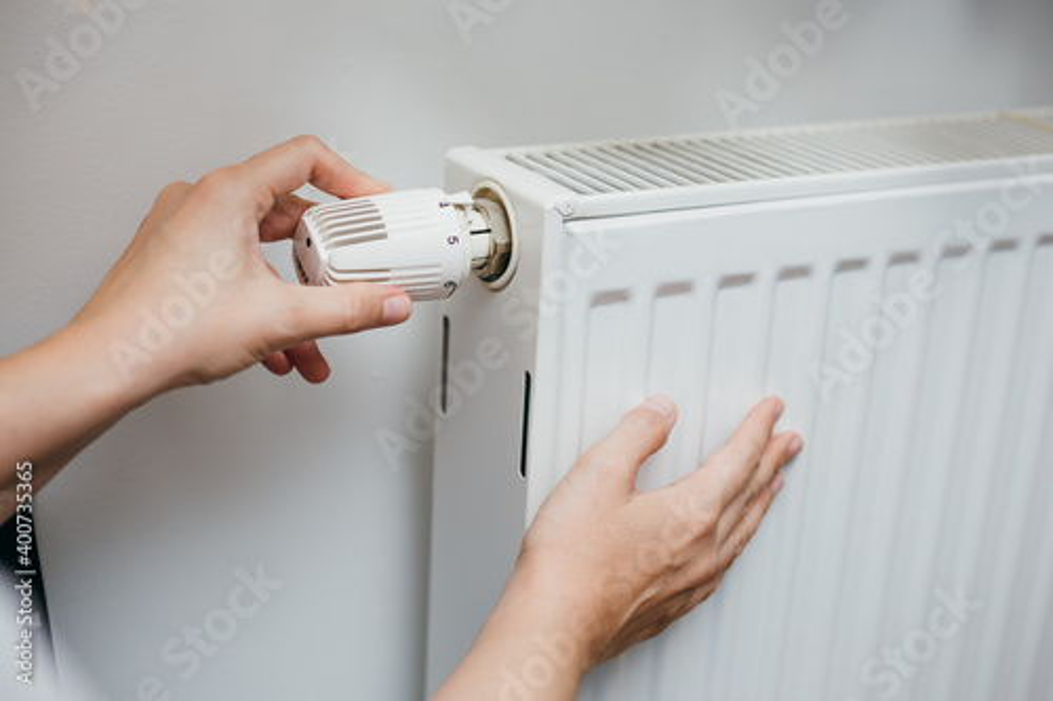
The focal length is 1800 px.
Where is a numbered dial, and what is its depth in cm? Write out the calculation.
Location: (403, 241)
Edges: (293, 245), (508, 238)
Apparent span = √((508 − 293)² + (245 − 238)²) = 215 px
Real span ≈ 9.0 cm
Distance from the camera = focal length × real span / apparent span = 1800 × 9.0 / 215 = 75.3 cm
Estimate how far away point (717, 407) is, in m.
0.825
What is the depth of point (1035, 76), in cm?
102.2
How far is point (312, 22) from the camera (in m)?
0.825
